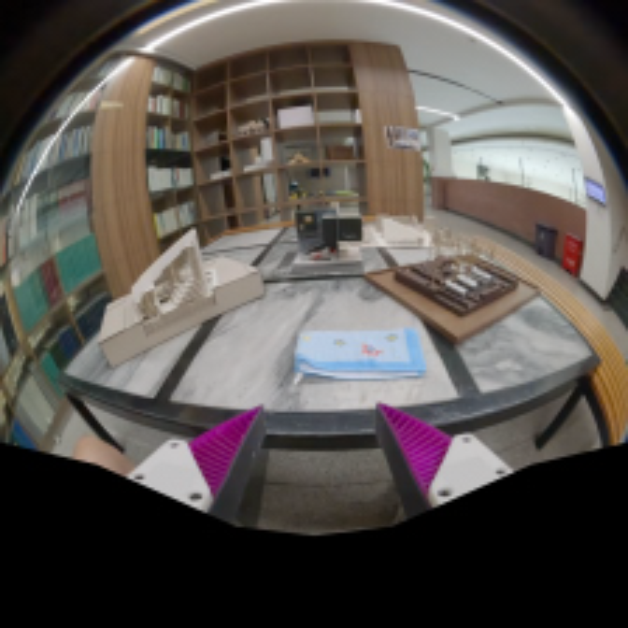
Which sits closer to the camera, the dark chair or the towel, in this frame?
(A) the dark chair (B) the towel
B

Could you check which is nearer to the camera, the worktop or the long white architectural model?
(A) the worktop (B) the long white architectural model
A

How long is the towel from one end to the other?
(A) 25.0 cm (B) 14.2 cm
A

